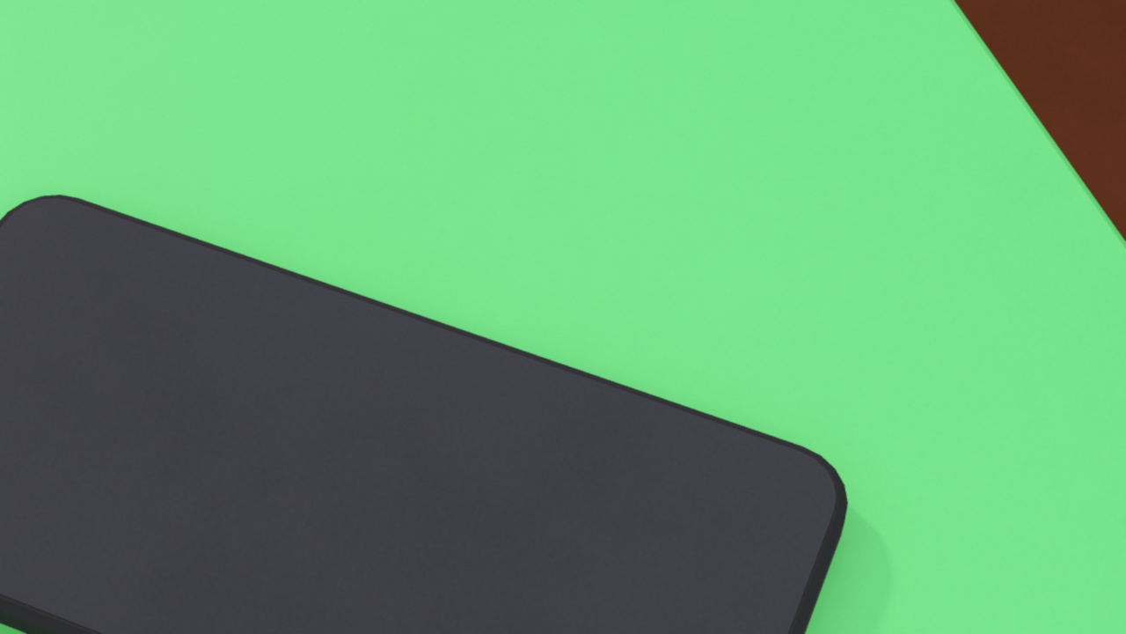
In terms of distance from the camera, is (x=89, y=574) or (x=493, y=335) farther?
(x=493, y=335)

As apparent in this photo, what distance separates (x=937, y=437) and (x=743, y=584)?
4.6cm

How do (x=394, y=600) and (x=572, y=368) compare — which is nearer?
(x=394, y=600)

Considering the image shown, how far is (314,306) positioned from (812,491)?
3.40 inches

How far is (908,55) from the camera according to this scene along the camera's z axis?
0.391 metres

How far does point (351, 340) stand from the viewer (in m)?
0.347

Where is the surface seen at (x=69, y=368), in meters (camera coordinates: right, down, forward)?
(-0.079, 0.008, 0.344)

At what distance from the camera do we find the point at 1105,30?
149.0 cm

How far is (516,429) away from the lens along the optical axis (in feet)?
1.109

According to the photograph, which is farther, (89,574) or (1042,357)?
(1042,357)

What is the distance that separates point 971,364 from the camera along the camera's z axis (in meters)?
0.355

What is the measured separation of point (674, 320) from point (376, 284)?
51 mm

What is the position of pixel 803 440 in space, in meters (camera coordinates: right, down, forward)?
(0.039, 0.020, 0.347)

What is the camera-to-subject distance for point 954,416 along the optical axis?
0.349 m

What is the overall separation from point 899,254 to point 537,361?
0.222ft

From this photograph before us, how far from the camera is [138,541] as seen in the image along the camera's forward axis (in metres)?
0.327

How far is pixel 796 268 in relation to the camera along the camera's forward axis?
365 mm

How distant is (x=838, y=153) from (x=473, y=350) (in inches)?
3.11

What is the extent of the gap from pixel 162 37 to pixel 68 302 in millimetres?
65

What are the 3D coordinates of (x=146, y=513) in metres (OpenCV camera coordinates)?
(-0.064, 0.030, 0.329)

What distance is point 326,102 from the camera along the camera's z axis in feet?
1.262
